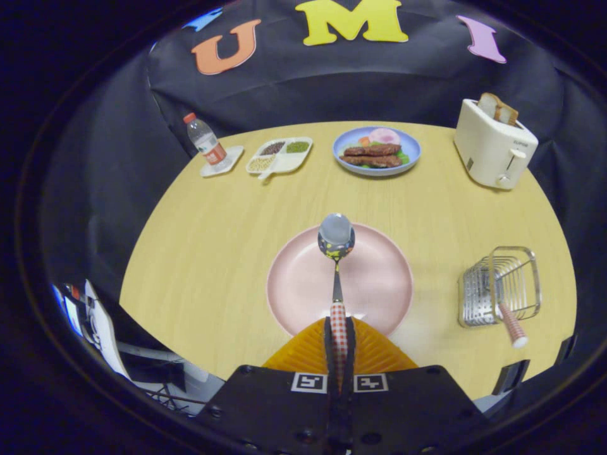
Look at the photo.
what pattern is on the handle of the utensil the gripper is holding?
red and white checks
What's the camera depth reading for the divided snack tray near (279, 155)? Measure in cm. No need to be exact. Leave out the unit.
49
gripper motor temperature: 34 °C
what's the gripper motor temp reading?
The gripper motor is reading 34 °C.
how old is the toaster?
can't tell from the photo
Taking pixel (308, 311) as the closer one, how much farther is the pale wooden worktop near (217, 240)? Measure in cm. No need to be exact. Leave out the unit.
13
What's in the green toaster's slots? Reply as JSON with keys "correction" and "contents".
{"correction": "the toaster is white, not green", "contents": "slices of bread"}
